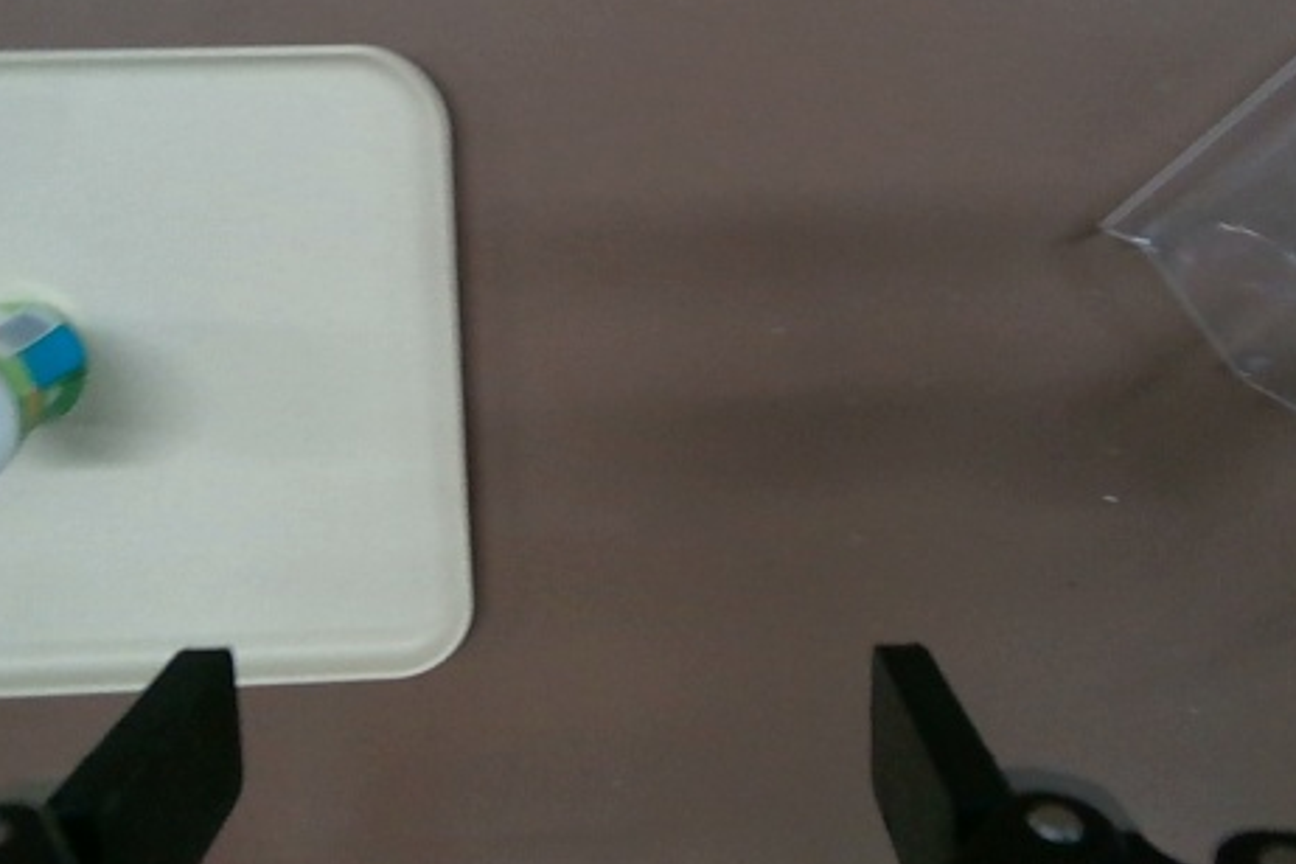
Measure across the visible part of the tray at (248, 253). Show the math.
True size ≈ 27.2 cm
Edge pixels: (85, 54), (96, 691)
Size in pixels = √((96 − 85)² + (691 − 54)²) = 637 px
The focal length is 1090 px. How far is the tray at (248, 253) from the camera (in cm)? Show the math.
Depth = focal length × true size / size in pixels = 1090 × 27.2 / 637 = 46.5 cm
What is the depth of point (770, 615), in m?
0.489
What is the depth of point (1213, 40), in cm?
44.2
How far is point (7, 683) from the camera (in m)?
0.464
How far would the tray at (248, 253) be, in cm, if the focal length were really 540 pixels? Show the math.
Depth = focal length × true size / size in pixels = 540 × 27.2 / 637 = 23.1 cm
